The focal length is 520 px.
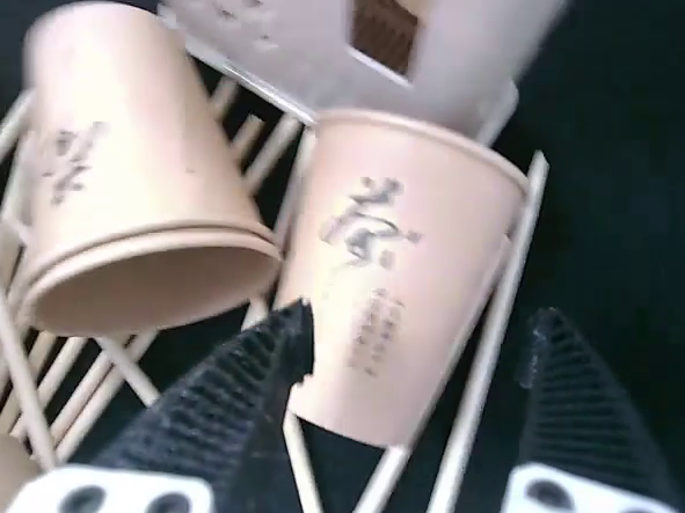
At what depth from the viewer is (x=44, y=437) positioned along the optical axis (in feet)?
0.645

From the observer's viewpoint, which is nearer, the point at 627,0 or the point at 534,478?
the point at 534,478

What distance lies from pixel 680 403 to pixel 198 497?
0.621 ft

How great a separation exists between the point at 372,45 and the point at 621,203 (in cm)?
12.0

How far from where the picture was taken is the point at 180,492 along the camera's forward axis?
0.252 ft

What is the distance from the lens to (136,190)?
0.141 m

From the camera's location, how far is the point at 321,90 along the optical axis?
20.0cm

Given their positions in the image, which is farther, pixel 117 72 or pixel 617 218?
pixel 617 218

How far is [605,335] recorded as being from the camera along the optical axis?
0.659ft

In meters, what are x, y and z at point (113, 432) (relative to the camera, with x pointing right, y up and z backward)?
(-0.087, -0.066, -0.201)

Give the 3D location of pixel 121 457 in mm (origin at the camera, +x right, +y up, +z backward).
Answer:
(-35, -32, -85)

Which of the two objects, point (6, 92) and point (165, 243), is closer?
point (165, 243)

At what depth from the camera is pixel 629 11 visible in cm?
22.1

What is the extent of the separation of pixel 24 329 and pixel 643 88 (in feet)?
0.878

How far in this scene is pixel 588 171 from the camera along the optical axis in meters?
0.211

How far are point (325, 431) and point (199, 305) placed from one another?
6.7 cm

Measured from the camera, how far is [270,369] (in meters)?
0.110
